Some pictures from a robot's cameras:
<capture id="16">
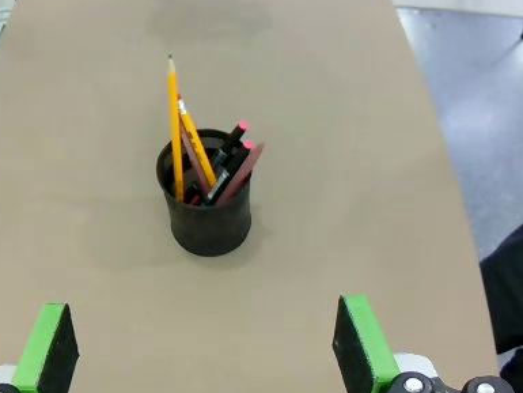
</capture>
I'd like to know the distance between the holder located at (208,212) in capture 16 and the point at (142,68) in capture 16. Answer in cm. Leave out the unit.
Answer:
29.5
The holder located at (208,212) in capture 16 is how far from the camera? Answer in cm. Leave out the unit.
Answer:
41.0
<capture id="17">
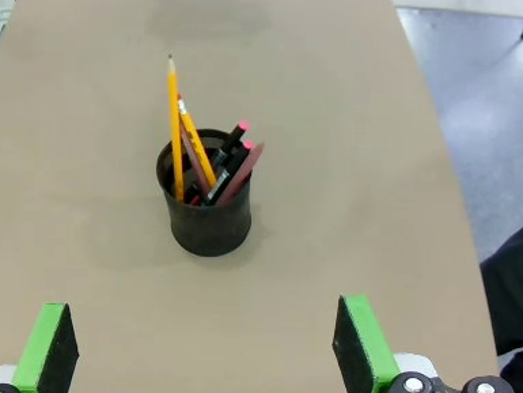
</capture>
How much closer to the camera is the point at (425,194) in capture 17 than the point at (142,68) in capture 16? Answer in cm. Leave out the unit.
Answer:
8.9
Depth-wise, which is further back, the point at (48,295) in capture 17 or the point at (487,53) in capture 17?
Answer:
point at (487,53) in capture 17
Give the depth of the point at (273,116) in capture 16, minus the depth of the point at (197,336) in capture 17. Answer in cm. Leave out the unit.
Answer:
13.8
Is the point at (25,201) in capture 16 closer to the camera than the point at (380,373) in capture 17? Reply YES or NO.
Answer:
NO
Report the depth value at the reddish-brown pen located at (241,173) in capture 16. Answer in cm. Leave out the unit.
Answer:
40.6
